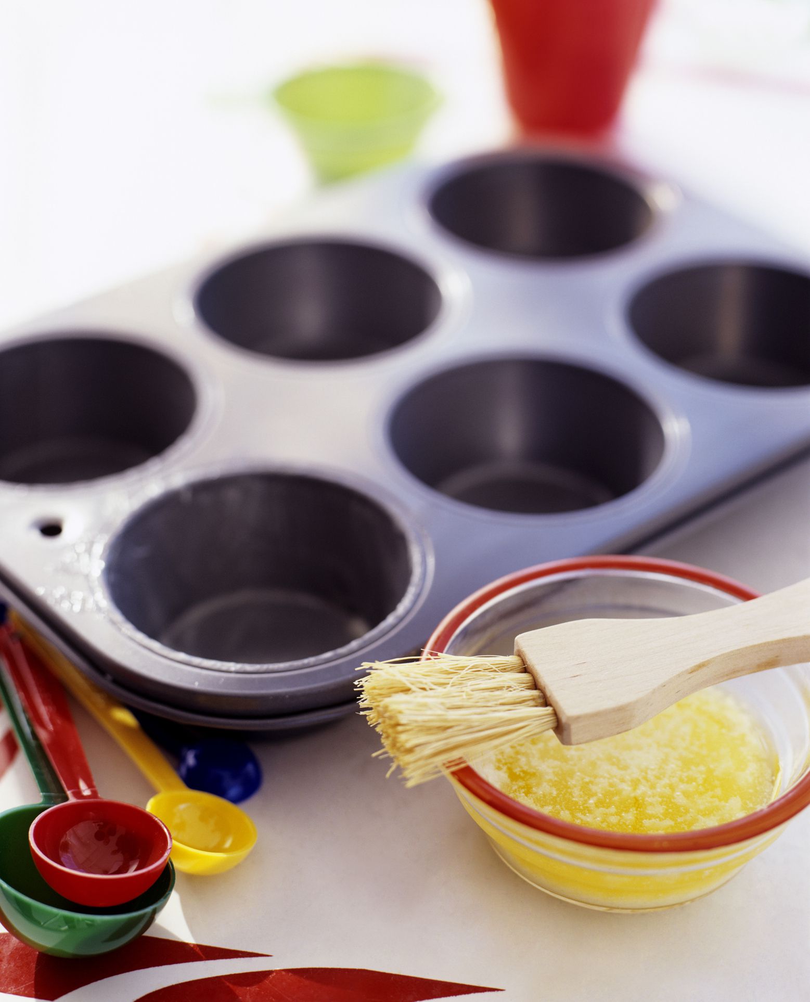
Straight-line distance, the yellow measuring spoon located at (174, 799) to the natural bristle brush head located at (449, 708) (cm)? approximately 9.2 cm
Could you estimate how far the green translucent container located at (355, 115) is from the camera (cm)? approximately 74.6 cm
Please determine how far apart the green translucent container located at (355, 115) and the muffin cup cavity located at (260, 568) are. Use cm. approximately 28.1 cm
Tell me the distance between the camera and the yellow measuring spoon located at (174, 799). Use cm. approximately 44.5 cm
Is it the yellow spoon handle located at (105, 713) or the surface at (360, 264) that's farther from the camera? the surface at (360, 264)
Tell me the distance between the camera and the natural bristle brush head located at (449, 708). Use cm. approximately 39.3 cm
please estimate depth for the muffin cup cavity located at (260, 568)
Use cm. approximately 53.8 cm
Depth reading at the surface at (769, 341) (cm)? approximately 63.9 cm
